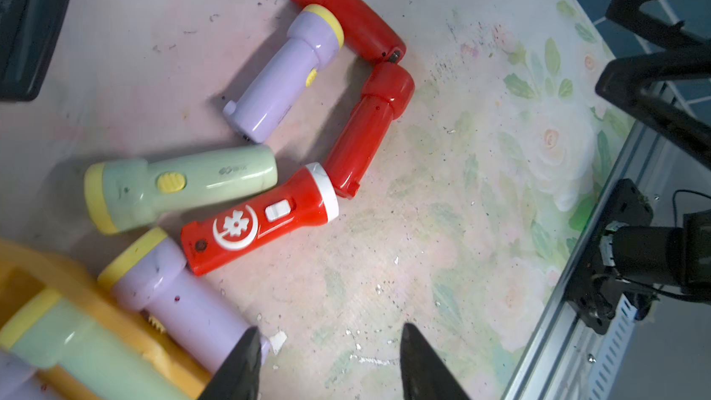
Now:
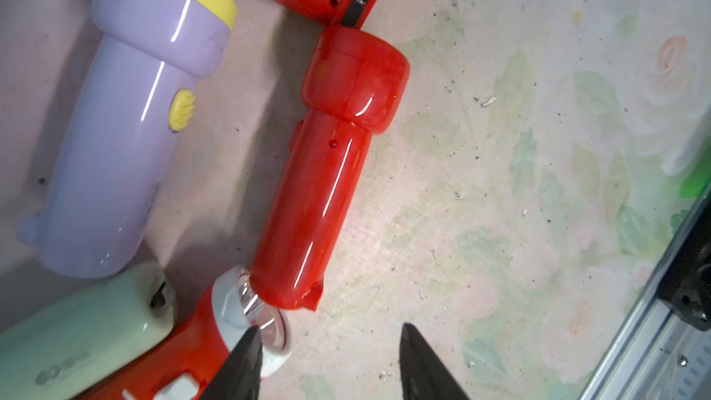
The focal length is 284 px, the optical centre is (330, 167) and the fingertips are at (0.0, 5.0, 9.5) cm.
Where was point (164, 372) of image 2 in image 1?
[272, 199]
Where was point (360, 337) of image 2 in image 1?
[367, 252]
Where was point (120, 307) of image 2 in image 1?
[263, 152]
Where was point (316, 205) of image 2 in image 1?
[364, 137]
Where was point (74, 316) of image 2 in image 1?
[241, 151]
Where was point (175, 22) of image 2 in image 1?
[325, 39]
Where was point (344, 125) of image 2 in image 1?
[383, 103]
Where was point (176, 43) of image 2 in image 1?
[322, 47]
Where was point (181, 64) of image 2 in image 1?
[320, 57]
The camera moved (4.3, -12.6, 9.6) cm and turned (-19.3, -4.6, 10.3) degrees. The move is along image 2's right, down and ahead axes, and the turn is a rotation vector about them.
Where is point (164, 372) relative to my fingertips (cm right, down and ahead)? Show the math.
Match in image 1: (272, 199)
Lens distortion: small
Corrected for the turn = (272, 199) rotated by (19.3, 4.6, -10.3) degrees = (293, 111)
Shift in y = 111 - 372 = -261 px
Pixels from centre = 111 - 167 = -56 px
Depth = (focal length · move down - pixels from centre · move ahead) / shift = (284 · (-12.6) - (-56) · 9.6) / (-261) = (-3578.4 - (-537.6)) / (-261) = -3040.8 / (-261) = 11.7 cm
Right of the camera ≈ -6.9 cm
Down from the camera ≈ 7.9 cm
From the fingertips = (right, down, depth) - fingertips = (-6.9, 7.9, 11.7) - (0.0, 5.0, 9.5) = (-6.9, 2.9, 2.2) cm
Between the fingers? no
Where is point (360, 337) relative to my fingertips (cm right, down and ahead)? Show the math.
Match in image 1: (367, 252)
Lens distortion: small
Corrected for the turn = (367, 252) rotated by (19.3, 4.6, -10.3) degrees = (395, 145)
Shift in y = 145 - 337 = -192 px
Pixels from centre = 145 - 167 = -22 px
Depth = (focal length · move down - pixels from centre · move ahead) / shift = (284 · (-12.6) - (-22) · 9.6) / (-192) = (-3578.4 - (-211.2)) / (-192) = -3367.2 / (-192) = 17.5 cm
Right of the camera ≈ 1.8 cm
Down from the camera ≈ 9.8 cm
From the fingertips = (right, down, depth) - fingertips = (1.8, 9.8, 17.5) - (0.0, 5.0, 9.5) = (1.8, 4.8, 8.0) cm
Between the fingers? no
